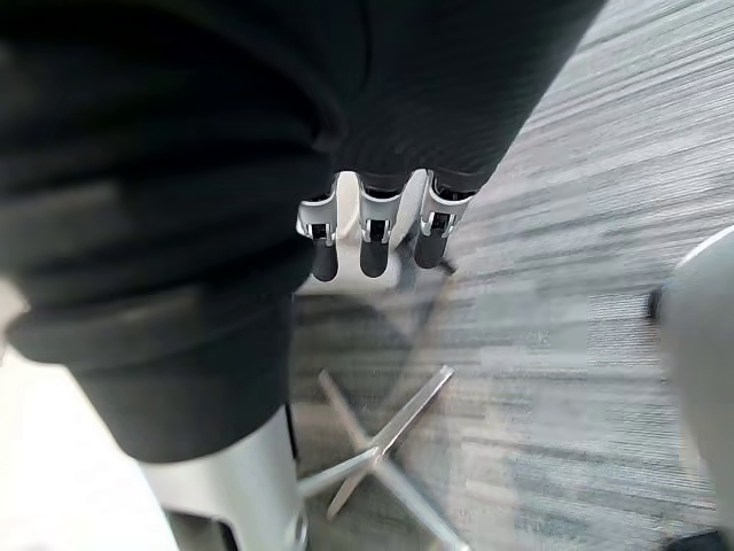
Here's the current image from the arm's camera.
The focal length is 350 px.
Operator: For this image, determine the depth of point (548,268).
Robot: Approx. 55.7 cm.
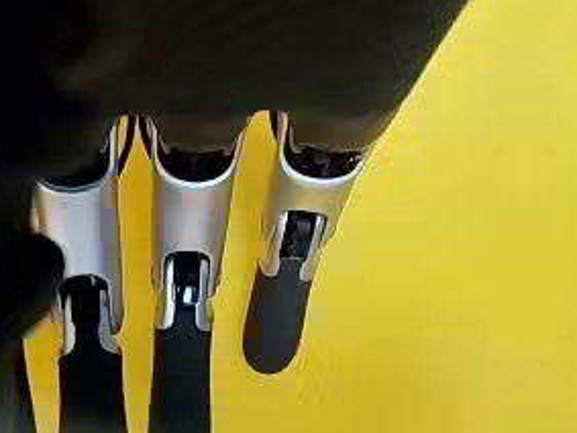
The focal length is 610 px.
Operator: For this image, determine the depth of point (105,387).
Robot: Approx. 12.0 cm.
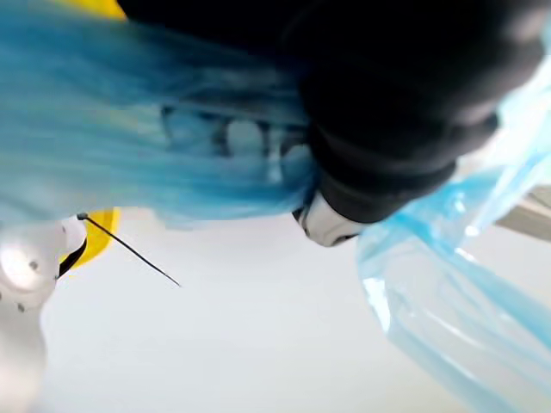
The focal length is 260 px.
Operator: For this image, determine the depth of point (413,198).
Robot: Approx. 7.0 cm.
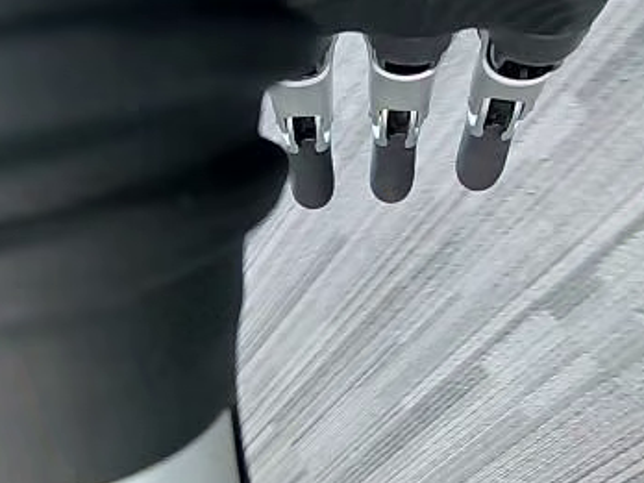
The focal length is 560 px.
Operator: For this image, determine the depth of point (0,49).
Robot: Approx. 4.3 cm.
